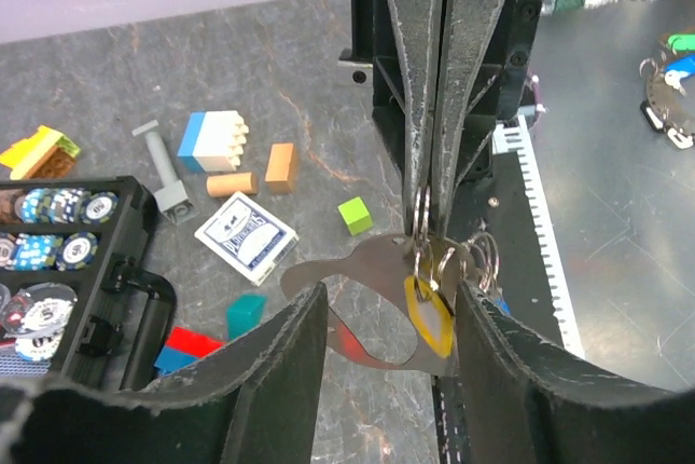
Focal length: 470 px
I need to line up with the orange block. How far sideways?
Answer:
4.7 inches left
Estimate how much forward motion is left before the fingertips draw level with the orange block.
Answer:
12.1 inches
